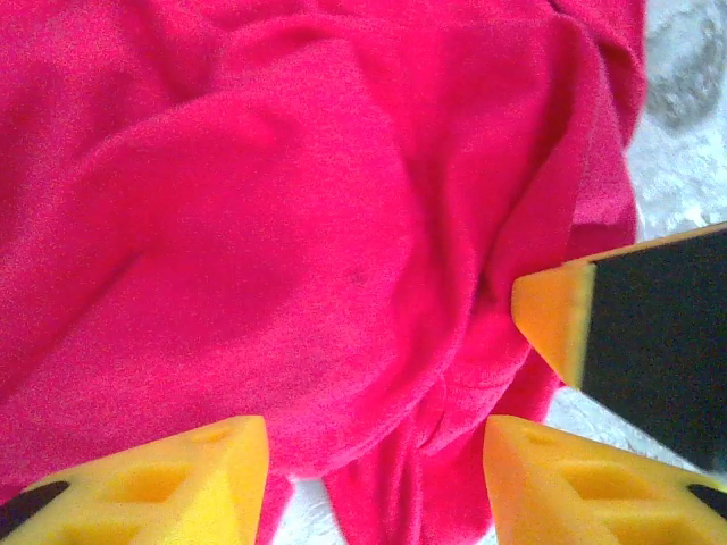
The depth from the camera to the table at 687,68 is 311 mm.
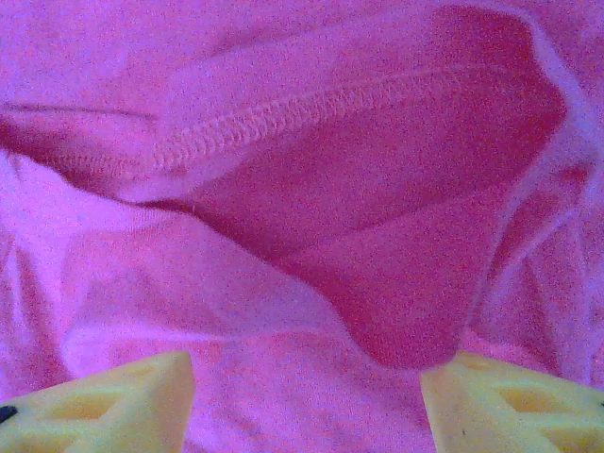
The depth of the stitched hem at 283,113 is 103 mm.
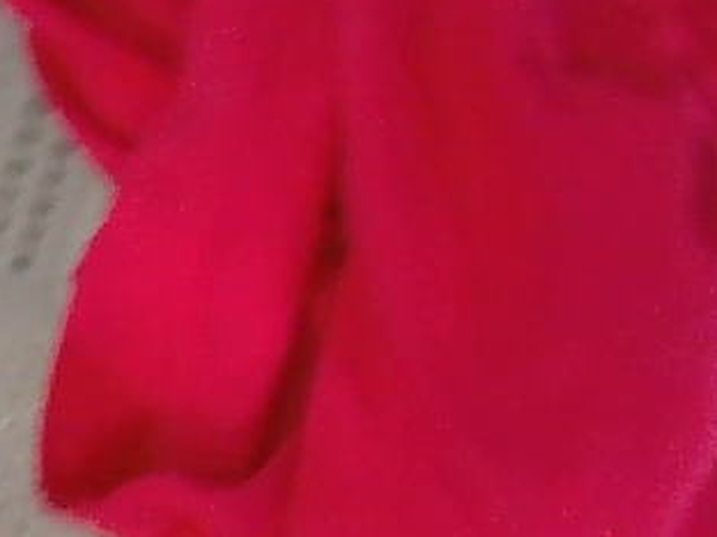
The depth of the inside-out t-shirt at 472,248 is 142 mm.
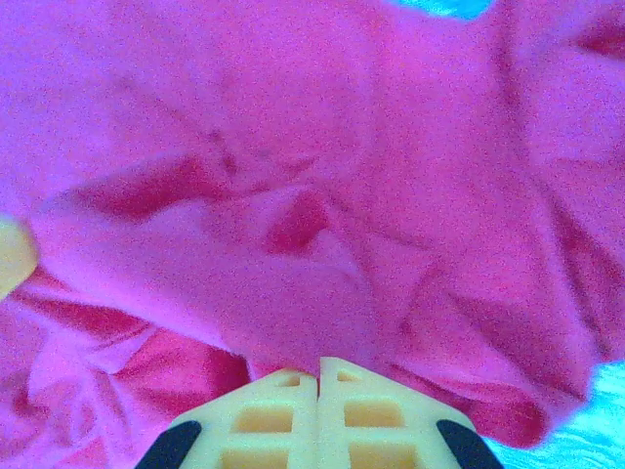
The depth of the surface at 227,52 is 264 mm.
